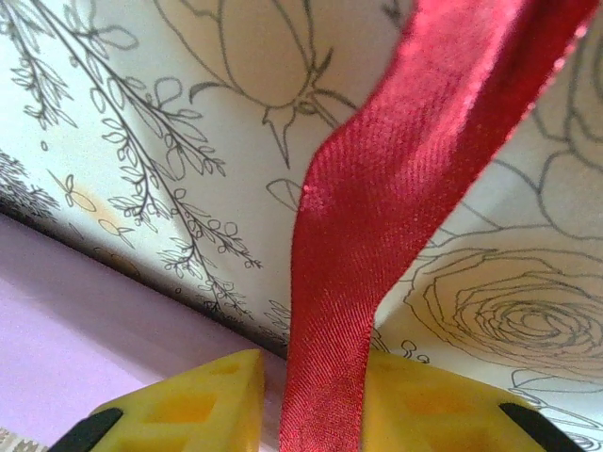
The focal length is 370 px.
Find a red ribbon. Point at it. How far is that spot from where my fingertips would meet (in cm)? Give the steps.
Where the fingertips would meet: at (308, 365), depth: about 9.3 cm
Red ribbon: at (474, 60), depth: about 3.2 cm
Forward = object depth - fingertip depth = 3.2 - 9.3 = -6.1 cm
Right of the fingertips: about 1.4 cm
Down from the fingertips: about -5.0 cm
Distance = sqrt(forward^2 + right^2 + down^2) = sqrt((-6.1)^2 + 1.4^2 + (-5.0)^2) = 8.0 cm
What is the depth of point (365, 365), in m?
0.076
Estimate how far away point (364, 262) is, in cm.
5.5
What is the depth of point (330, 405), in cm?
7.7
